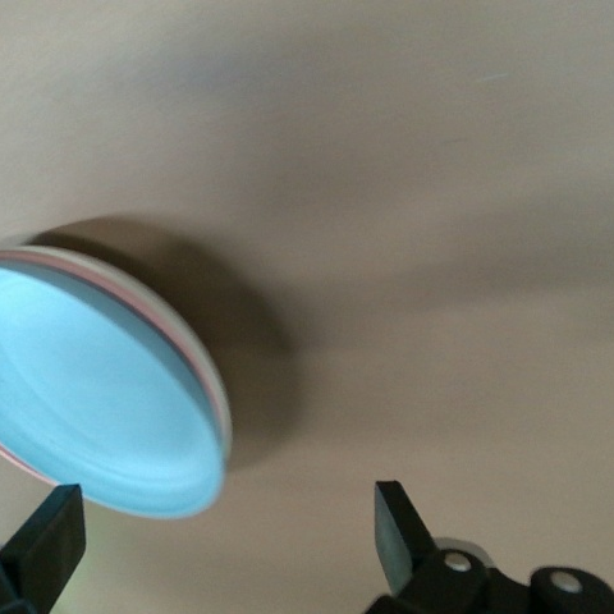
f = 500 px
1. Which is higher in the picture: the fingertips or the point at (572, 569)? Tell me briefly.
The fingertips are higher in the picture.
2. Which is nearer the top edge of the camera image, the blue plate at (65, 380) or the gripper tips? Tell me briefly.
The blue plate at (65, 380) is closer to the top edge than the gripper tips.
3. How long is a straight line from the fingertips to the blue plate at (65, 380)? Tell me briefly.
Distance from the claw tips to the blue plate at (65, 380) is estimated at 7.7in.
